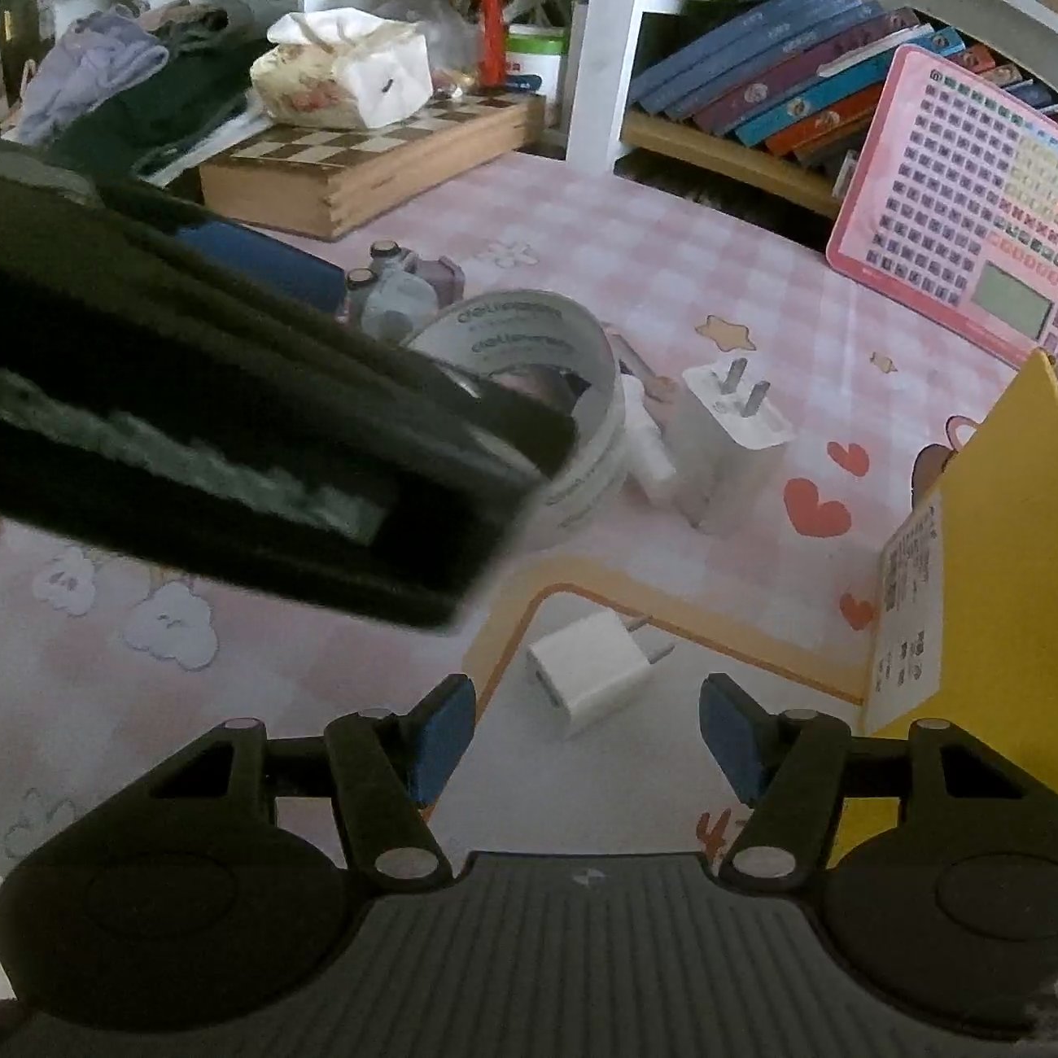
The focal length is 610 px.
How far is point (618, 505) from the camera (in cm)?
23.6
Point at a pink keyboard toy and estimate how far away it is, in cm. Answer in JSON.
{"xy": [977, 215], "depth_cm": 34.2}
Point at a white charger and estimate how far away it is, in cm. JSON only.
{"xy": [728, 435], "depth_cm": 19.8}
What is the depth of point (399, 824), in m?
0.06
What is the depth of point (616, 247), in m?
0.36
